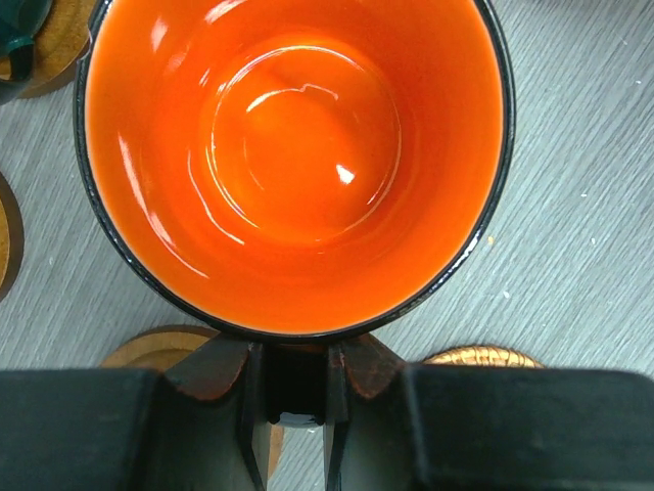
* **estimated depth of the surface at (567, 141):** 219 mm.
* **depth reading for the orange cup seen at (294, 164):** 119 mm.
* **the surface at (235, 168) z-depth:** 118 mm.
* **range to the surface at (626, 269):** 229 mm.
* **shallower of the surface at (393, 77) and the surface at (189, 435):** The surface at (189, 435).
